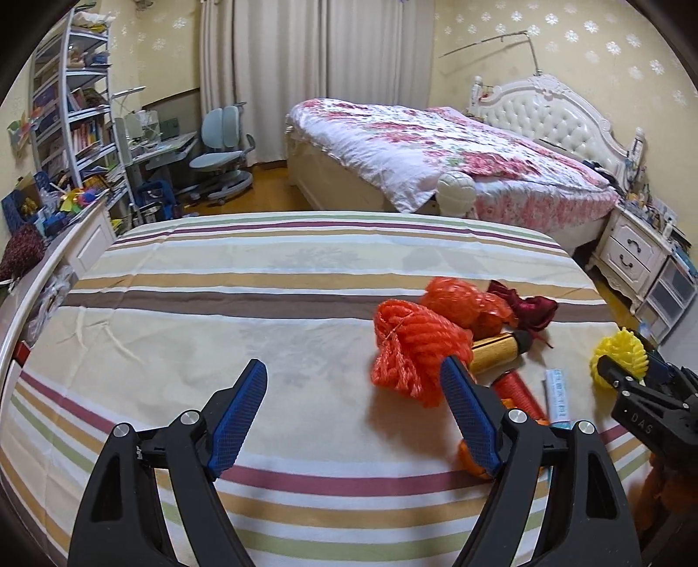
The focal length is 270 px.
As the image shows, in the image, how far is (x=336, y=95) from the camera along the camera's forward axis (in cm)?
216.2

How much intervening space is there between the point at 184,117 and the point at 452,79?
2986 millimetres

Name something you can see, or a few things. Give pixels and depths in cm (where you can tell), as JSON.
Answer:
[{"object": "white cabinet", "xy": [65, 253]}, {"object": "desk chair", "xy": [222, 152], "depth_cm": 183.9}]

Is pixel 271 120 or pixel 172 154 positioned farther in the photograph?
pixel 271 120

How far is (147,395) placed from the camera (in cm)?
14.9

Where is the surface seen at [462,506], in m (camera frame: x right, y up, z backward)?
(0.063, -0.122, -0.107)

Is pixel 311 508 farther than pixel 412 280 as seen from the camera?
No

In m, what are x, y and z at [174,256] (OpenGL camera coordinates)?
(-0.226, 0.047, -0.283)

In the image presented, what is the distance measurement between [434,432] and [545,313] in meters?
0.138

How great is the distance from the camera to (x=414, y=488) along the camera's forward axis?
0.391ft

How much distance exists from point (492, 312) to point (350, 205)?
85.4 cm

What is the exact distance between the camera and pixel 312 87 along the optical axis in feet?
6.613

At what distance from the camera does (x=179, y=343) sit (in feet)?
0.620

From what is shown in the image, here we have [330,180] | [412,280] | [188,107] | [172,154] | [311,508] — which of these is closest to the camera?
[311,508]

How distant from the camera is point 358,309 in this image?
0.223 meters

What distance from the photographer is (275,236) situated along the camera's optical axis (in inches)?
12.24

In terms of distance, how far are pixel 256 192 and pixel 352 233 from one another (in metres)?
2.017

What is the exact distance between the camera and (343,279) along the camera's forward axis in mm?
252
